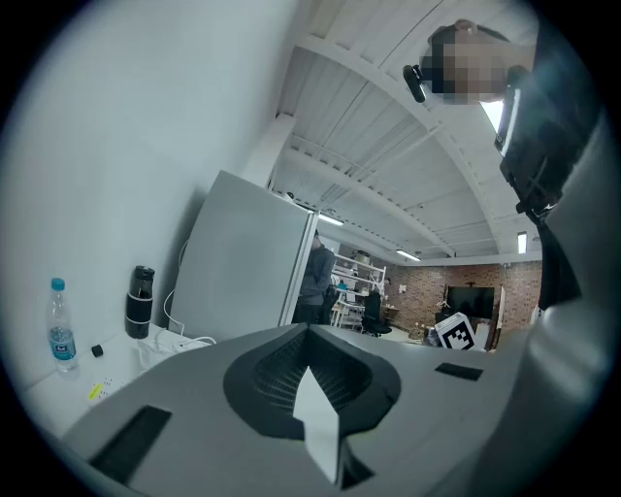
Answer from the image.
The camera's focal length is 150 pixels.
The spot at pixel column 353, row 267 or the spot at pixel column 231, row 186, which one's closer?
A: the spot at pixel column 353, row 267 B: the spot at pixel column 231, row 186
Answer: B
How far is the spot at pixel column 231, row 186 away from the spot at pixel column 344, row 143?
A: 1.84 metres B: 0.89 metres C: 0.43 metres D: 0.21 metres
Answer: A
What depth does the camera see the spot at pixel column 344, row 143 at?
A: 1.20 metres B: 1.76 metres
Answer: B
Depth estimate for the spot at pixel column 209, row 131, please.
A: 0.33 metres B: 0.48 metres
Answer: B
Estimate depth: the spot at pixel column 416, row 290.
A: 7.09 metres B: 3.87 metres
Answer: B
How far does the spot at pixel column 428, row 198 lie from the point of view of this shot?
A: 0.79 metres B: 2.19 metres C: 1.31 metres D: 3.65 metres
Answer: B
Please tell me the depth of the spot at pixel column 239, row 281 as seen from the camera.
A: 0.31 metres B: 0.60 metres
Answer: B
